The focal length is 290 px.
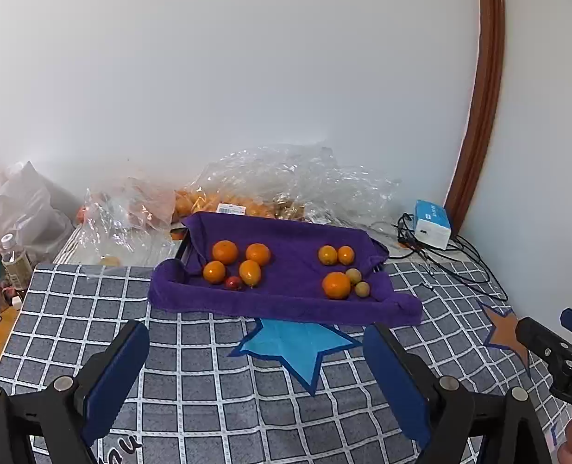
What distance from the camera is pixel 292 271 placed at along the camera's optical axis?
45.7 centimetres

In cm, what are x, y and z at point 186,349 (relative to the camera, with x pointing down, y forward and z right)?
(14.0, 30.5, -11.6)

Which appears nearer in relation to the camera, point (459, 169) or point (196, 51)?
point (196, 51)

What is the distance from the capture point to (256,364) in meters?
0.305

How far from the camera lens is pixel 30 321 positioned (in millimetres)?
258

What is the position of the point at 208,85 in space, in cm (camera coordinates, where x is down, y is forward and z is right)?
(-30.3, 51.8, -15.1)

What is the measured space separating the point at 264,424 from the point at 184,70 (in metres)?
0.610

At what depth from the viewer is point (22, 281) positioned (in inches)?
14.45

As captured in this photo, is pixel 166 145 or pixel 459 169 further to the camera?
pixel 459 169

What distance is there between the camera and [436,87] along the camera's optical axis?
59.0 cm

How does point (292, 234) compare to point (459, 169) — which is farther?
point (459, 169)

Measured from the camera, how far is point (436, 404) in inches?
2.49

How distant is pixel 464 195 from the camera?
709 mm

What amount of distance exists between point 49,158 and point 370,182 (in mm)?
757

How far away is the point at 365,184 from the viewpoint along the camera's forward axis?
594 mm

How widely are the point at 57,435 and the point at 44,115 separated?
729mm

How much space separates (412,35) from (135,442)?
87.0 cm

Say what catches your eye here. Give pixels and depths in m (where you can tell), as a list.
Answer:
- fruits (250, 273): 0.402 m
- purple towel (285, 294)
- white wall (260, 62): 0.513 m
